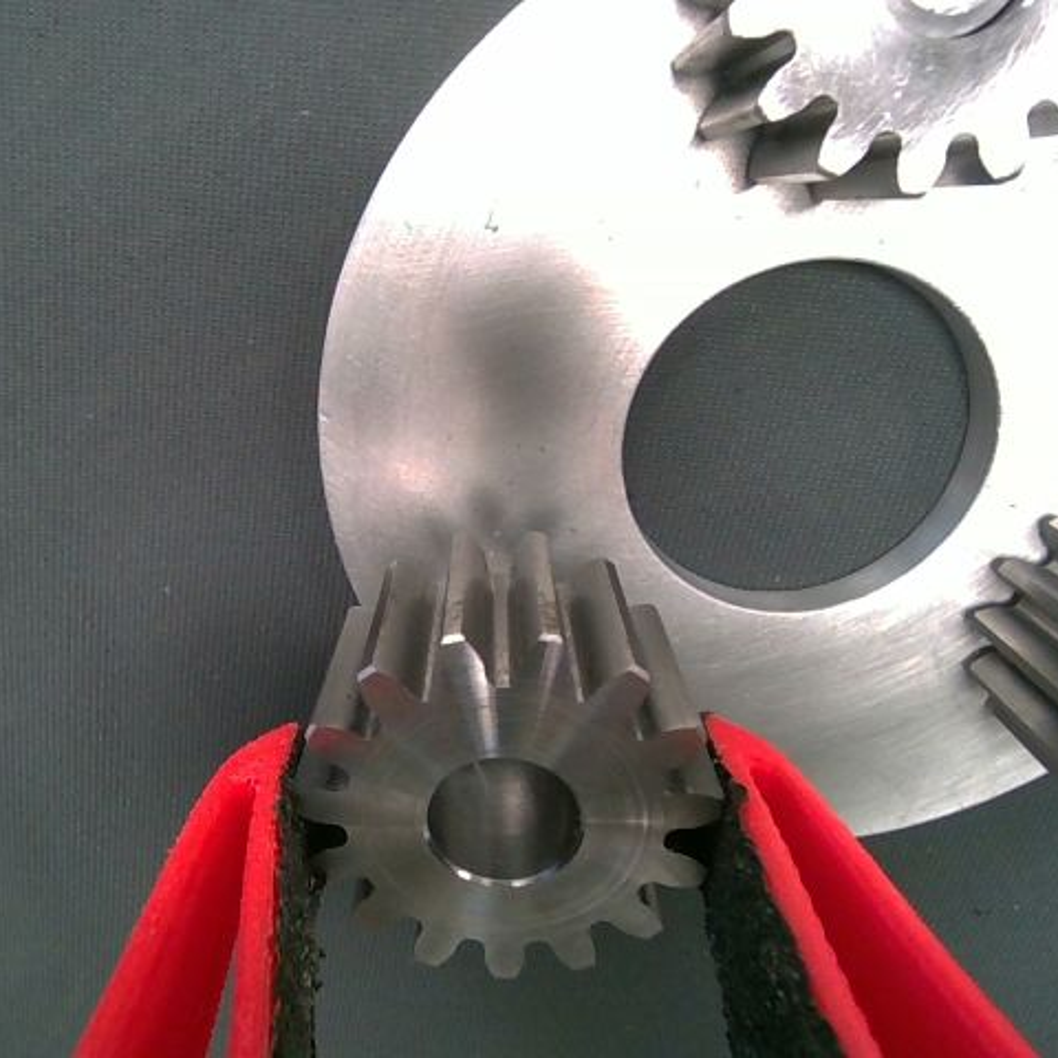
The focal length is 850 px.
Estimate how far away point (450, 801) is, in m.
0.09
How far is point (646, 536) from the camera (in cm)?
12.5
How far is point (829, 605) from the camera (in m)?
0.12
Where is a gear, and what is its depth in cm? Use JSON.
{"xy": [505, 759], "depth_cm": 8.6}
